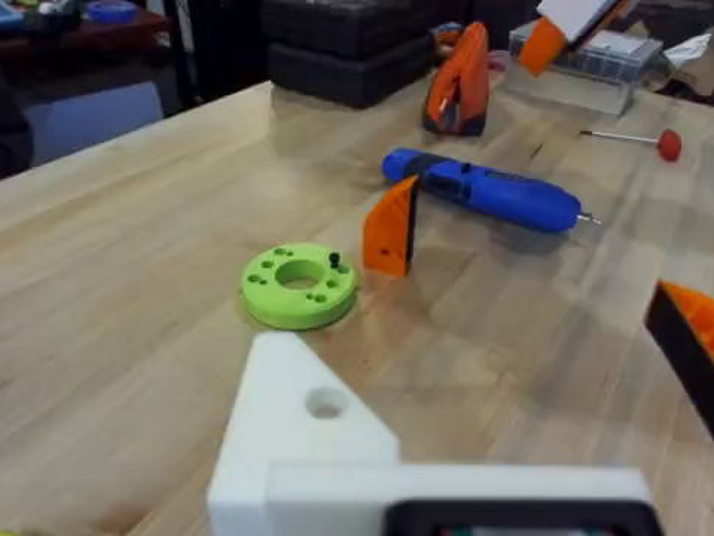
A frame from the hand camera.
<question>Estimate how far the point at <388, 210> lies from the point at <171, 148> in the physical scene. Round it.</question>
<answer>approx 13 in</answer>
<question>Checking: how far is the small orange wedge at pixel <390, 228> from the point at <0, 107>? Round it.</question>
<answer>It comes to 39 in.</answer>
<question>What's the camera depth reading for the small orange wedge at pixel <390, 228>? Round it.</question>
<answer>Depth: 17 in.</answer>
